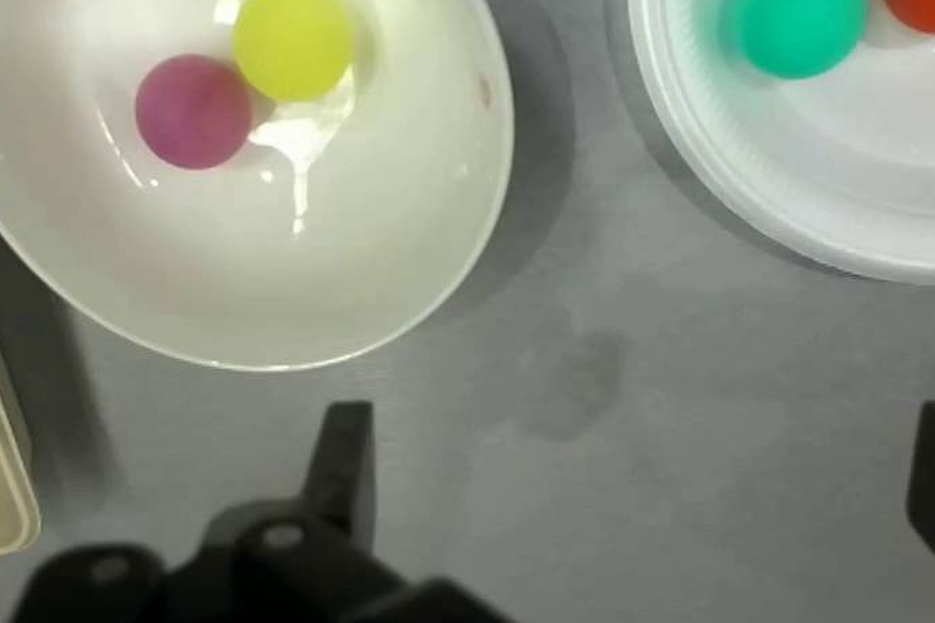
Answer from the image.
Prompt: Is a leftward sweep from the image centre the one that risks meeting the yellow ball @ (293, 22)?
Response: yes

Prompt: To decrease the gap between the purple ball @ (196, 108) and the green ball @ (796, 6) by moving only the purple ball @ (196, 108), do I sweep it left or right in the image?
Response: right

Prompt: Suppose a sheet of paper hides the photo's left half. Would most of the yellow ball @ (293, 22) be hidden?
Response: yes

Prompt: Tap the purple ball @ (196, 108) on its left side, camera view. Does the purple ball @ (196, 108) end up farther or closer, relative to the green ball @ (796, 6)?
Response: closer

